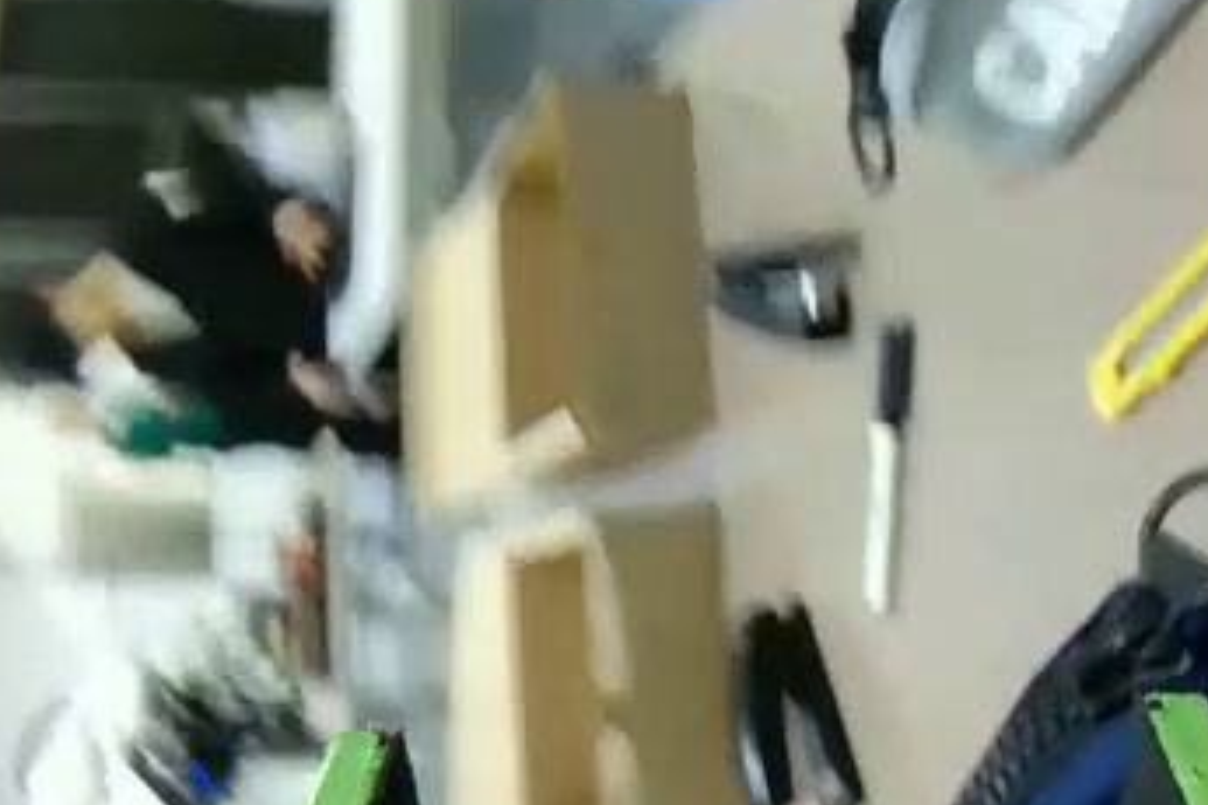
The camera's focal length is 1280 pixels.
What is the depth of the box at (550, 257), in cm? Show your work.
Physical span ≈ 25.1 cm
Edge pixels: (542, 85), (562, 473)
Span in pixels = √((562 − 542)² + (473 − 85)²) = 389 px
Depth = focal length × physical span ÷ span in pixels = 1280 × 25.1 ÷ 389 = 82.6 cm
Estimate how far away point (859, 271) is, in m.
0.61
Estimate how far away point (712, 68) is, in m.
0.77
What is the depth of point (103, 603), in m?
5.55
